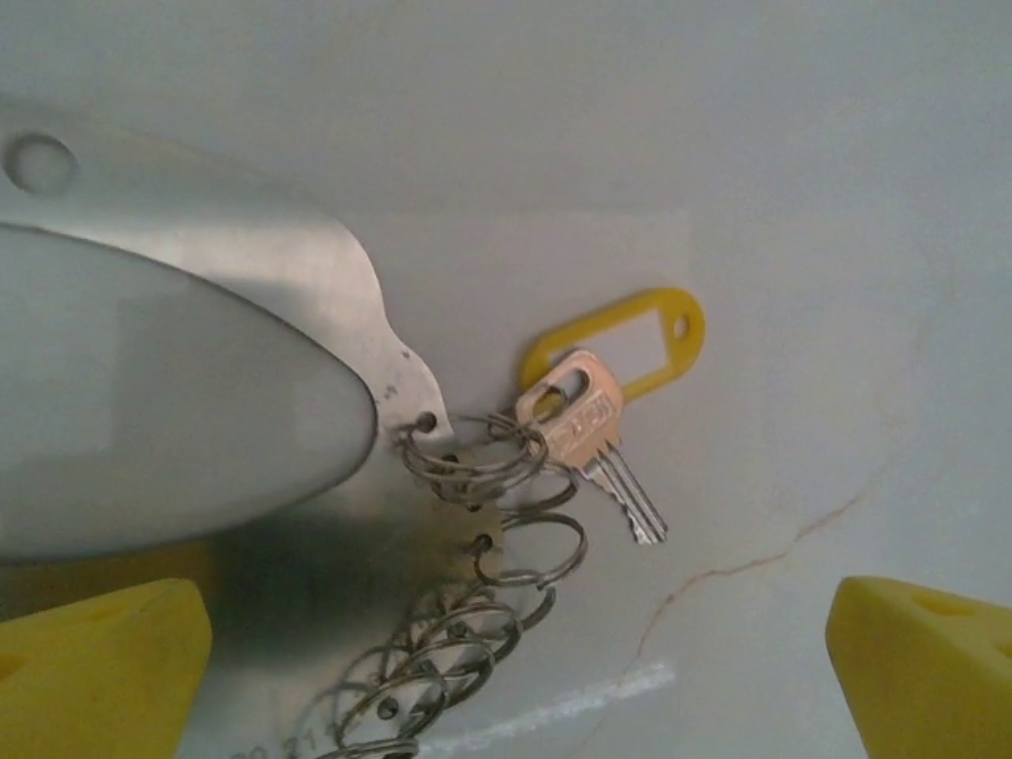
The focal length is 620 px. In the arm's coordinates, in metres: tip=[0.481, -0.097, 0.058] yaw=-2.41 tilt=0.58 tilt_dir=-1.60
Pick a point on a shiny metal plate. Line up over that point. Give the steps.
Shiny metal plate: pixel (174, 396)
Where the gripper would land: (445, 546)
Error right in the picture ≈ -0.047 m
Error up in the picture ≈ 0.033 m
Picture right, in the arm's axes = (cos(yaw), sin(yaw)) = (cos(-2.41), sin(-2.41)) = (-0.744, -0.668)
Picture up, in the arm's axes = (-sin(yaw), cos(yaw)) = (0.668, -0.744)
Move = error right × picture right + error up × picture up = -0.047 × (-0.744, -0.668) + 0.033 × (0.668, -0.744) = (0.057, 0.007) m
Goal = tip + move = (0.481, -0.097) + (0.057, 0.007) = (0.538, -0.090) m
Length of the move = √(0.057² + 0.007²) = 0.057 m
Lined up already (within 0.02 m)? 0.057 ≥ 0.02, so no
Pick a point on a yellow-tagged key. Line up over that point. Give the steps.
Yellow-tagged key: pixel (606, 437)
Where the gripper would land: (445, 546)
Error right in the picture ≈ 0.038 m
Error up in the picture ≈ 0.020 m
Picture right, in the arm's axes = (cos(yaw), sin(yaw)) = (cos(-2.41), sin(-2.41)) = (-0.744, -0.668)
Picture up, in the arm's axes = (-sin(yaw), cos(yaw)) = (0.668, -0.744)
Move = error right × picture right + error up × picture up = 0.038 × (-0.744, -0.668) + 0.020 × (0.668, -0.744) = (-0.015, -0.040) m
Goal = tip + move = (0.481, -0.097) + (-0.015, -0.040) = (0.466, -0.137) m
Length of the move = √((-0.015)² + (-0.040)²) = 0.043 m
Lined up already (within 0.02 m)? 0.043 ≥ 0.02, so no
